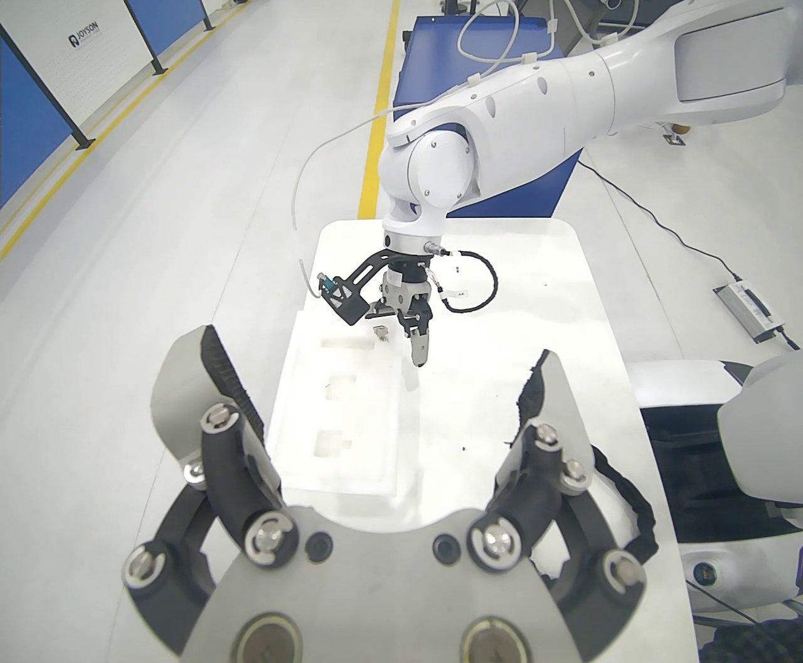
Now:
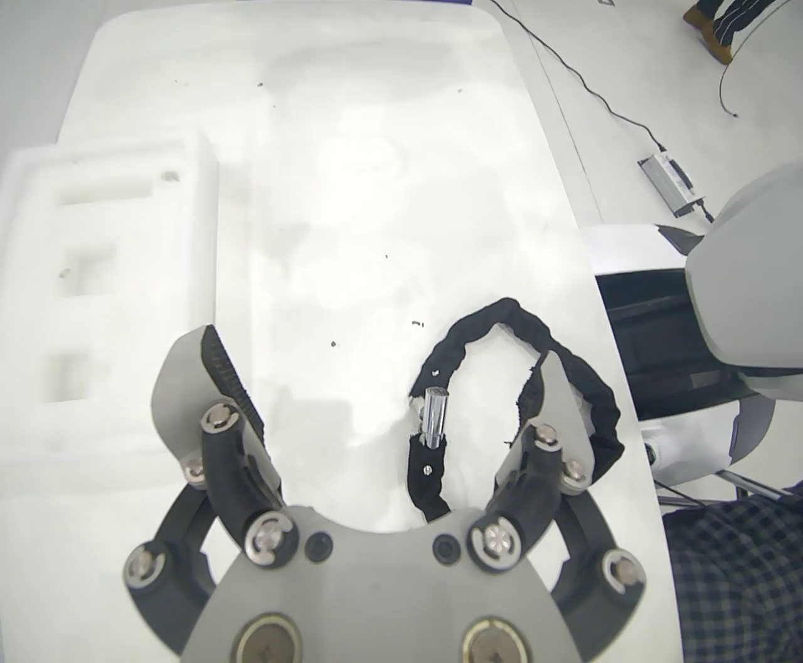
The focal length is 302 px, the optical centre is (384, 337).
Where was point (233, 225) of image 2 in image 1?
[409, 366]
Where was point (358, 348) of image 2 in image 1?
[481, 451]
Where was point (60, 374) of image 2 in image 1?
[324, 442]
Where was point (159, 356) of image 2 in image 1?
[378, 441]
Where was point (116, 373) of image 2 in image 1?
[355, 446]
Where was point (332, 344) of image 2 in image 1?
[463, 448]
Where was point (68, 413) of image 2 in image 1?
[329, 465]
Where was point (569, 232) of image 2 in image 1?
[624, 388]
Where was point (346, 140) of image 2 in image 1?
[475, 318]
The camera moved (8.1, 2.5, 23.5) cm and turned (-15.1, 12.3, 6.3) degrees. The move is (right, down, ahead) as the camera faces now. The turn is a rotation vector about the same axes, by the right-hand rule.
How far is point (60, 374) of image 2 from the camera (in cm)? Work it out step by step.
Same point in image 1: (324, 442)
Lens distortion: too large to triangulate
Depth ≈ 22.5 cm
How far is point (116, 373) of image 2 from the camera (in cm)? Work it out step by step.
Same point in image 1: (355, 446)
Lens distortion: too large to triangulate
Depth ≈ 22.8 cm
